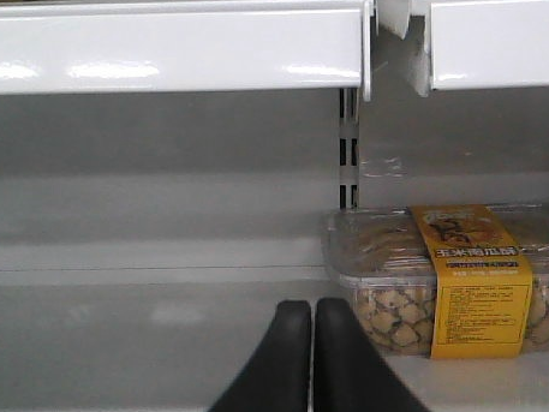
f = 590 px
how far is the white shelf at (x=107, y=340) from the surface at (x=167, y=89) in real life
39.7 cm
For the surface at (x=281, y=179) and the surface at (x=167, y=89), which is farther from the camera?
The surface at (x=281, y=179)
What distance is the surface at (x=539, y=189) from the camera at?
57.8 cm
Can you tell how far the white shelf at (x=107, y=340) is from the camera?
56.0 cm
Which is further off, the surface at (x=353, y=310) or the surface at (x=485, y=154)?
The surface at (x=485, y=154)
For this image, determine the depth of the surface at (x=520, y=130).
56.1 cm
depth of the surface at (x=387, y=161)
58.5 cm
